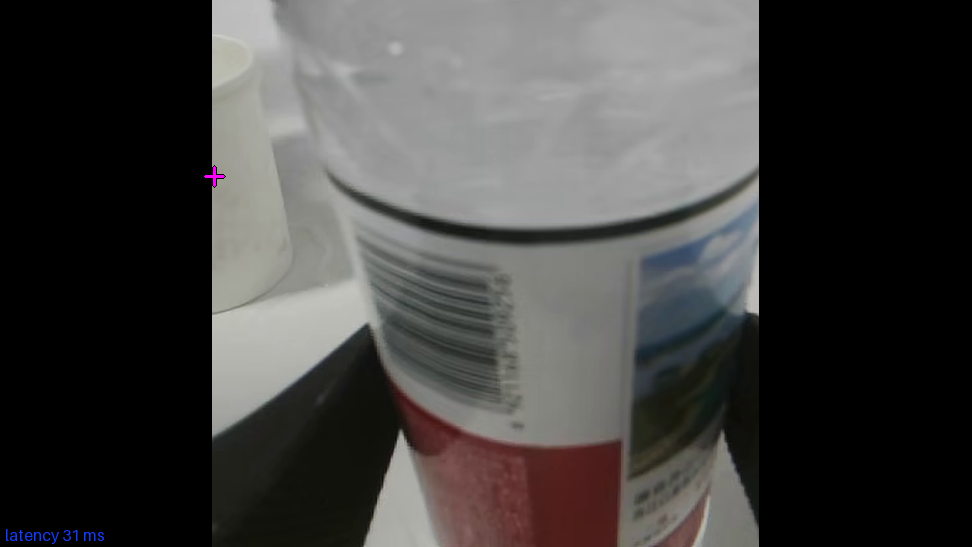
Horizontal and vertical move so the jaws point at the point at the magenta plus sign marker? 11.7 centimetres to the left and 0.3 centimetres up
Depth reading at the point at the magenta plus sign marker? approximately 21.0 centimetres
